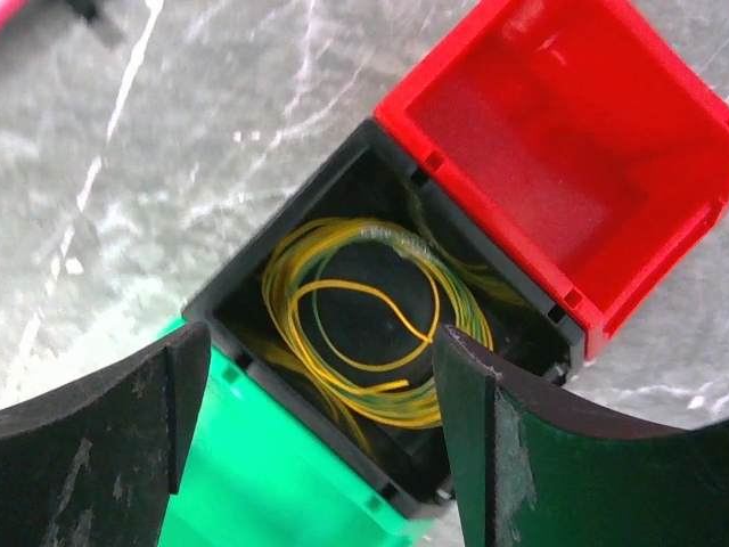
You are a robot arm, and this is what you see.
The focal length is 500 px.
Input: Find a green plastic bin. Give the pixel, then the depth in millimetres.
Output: <280, 467>, 297 mm
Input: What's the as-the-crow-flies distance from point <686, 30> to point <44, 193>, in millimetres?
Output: 398 mm
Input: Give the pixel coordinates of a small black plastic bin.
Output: <287, 228>
